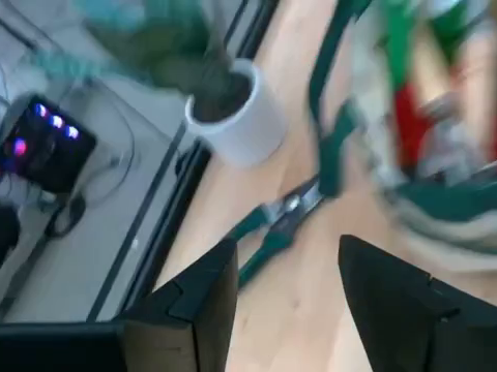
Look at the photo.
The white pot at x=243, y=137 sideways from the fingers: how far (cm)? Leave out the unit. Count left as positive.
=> +2.2
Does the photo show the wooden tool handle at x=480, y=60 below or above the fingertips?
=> above
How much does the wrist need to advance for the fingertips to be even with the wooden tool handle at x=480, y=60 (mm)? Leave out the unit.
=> 89
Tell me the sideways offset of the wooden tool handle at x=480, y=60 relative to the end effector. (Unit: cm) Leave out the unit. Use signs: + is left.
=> -10.7
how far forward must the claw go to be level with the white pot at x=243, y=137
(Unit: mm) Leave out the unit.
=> 250
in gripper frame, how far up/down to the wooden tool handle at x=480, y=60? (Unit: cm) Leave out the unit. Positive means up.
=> +6.0
